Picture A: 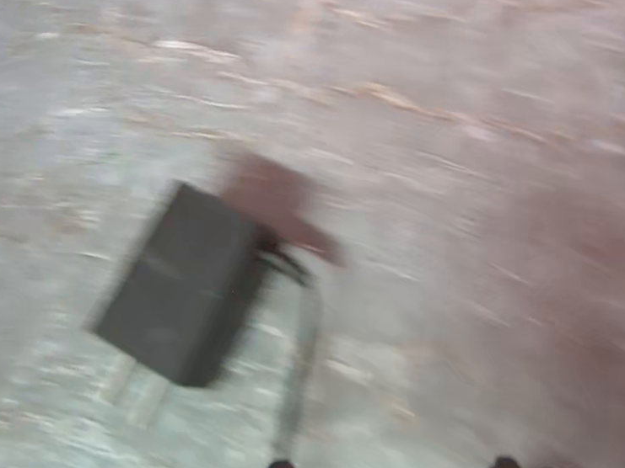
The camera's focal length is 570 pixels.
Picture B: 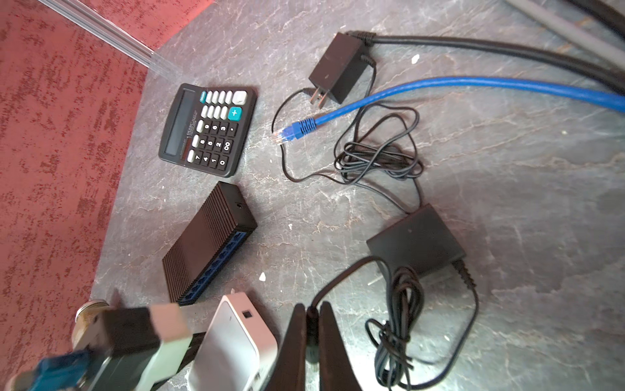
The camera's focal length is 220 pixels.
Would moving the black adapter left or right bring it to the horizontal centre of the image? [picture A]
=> Right
